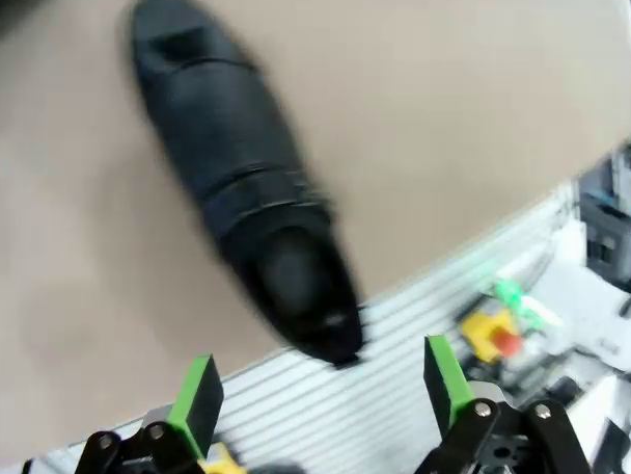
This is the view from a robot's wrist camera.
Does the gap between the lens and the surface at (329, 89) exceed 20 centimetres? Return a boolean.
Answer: True
